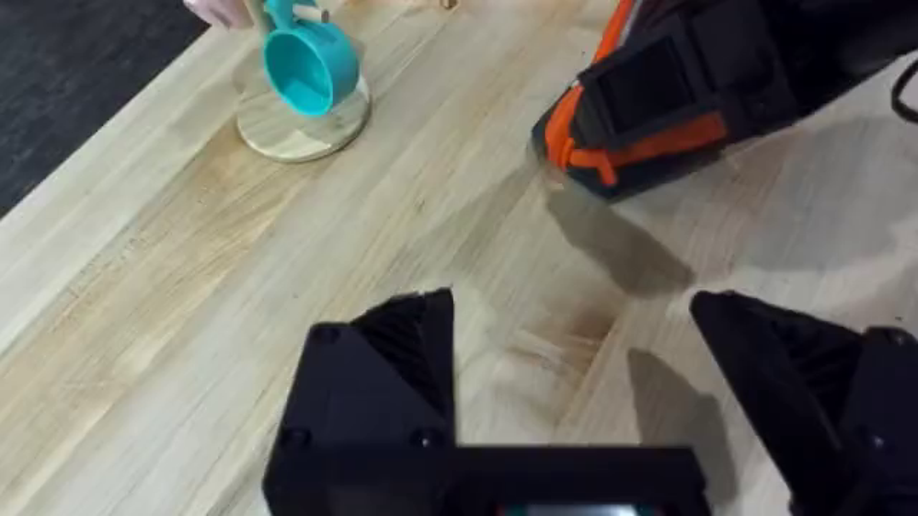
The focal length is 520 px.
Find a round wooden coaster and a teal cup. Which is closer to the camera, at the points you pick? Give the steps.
Round wooden coaster: at (291, 136), depth ~ 38.0 cm
Teal cup: at (310, 56), depth ~ 33.8 cm
Compare the depths: 33.8 < 38.0
Answer: teal cup
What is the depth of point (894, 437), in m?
0.11
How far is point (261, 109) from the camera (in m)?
0.39
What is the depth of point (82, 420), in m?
0.31
